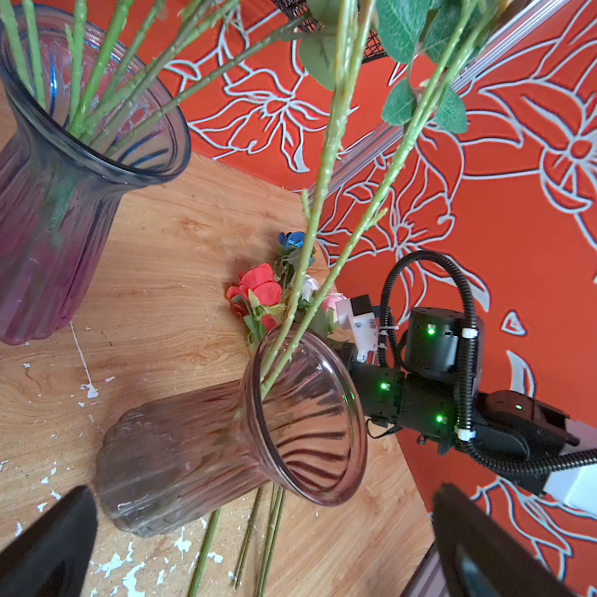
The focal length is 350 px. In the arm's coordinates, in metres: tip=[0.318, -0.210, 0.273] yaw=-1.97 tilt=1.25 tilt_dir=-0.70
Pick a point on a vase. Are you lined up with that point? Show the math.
Vase: at (203, 445)
Where the gripper would land if it went straight down: (9, 563)
Gap right in the picture: about 0.056 m
Gap up in the picture: about 0.052 m
Picture right, in the arm's axes = (cos(yaw), sin(yaw)) = (cos(-1.97), sin(-1.97)) = (-0.389, -0.921)
Picture up, in the arm's axes = (-sin(yaw), cos(yaw)) = (0.921, -0.389)
Move = gap right * picture right + gap up * picture up = 0.056 * (-0.389, -0.921) + 0.052 * (0.921, -0.389) = (0.026, -0.072) m
New position = tip + move = (0.318, -0.210) + (0.026, -0.072) = (0.344, -0.282) m
Length of the move = sqrt(0.026^2 + (-0.072)^2) = 0.077 m
Lined up (within 0.02 m)? 0.077 >= 0.02, so no
